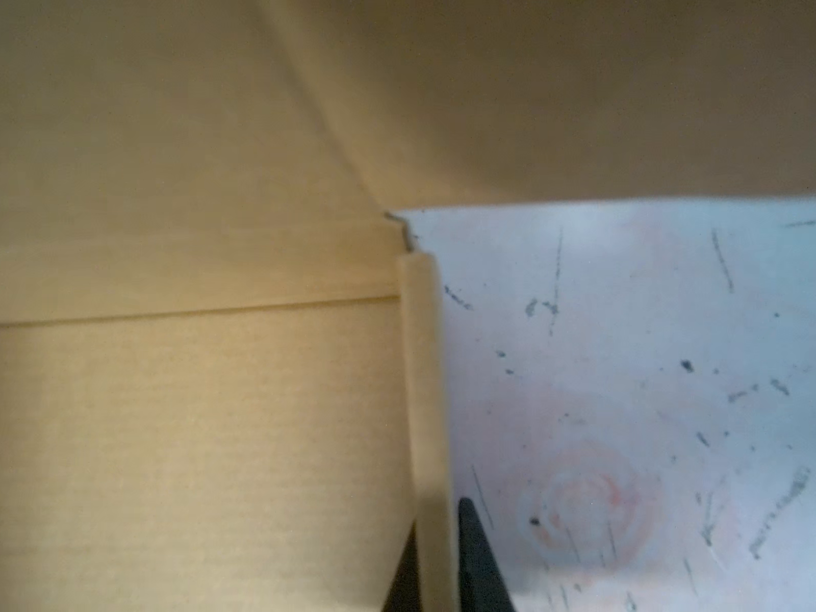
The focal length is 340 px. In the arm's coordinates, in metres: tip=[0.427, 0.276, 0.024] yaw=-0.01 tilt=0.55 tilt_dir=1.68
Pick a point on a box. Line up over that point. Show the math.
Box: pixel (119, 495)
Spot straight below the gripper: (438, 517)
Error right in the image: about -0.094 m
Error up in the image: about 0.004 m
Image right, in the arm's axes = (cos(yaw), sin(yaw)) = (cos(-0.01), sin(-0.01)) = (1.000, -0.010)
Image up, in the arm's axes = (-sin(yaw), cos(yaw)) = (0.010, 1.000)
Move = error right * image right + error up * image up = -0.094 * (1.000, -0.010) + 0.004 * (0.010, 1.000) = (-0.094, 0.005) m
New position = tip + move = (0.427, 0.276) + (-0.094, 0.005) = (0.333, 0.281) m
Distance to move = sqrt((-0.094)^2 + 0.005^2) = 0.094 m
Lined up already (within 0.02 m)? 0.094 >= 0.02, so no
